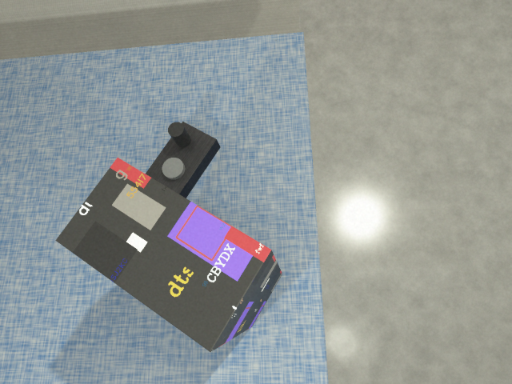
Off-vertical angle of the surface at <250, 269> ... 90 deg
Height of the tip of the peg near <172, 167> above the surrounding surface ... 0.8 cm
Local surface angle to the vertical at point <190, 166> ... 89 deg
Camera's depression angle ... 72 deg
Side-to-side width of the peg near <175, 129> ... 2.4 cm
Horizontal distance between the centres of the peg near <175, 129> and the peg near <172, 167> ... 4.8 cm
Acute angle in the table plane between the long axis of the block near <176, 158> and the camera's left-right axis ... 58 deg
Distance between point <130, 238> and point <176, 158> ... 26.0 cm
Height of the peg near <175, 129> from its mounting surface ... 3.6 cm
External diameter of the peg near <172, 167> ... 3.2 cm
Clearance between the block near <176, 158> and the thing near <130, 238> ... 3.4 cm
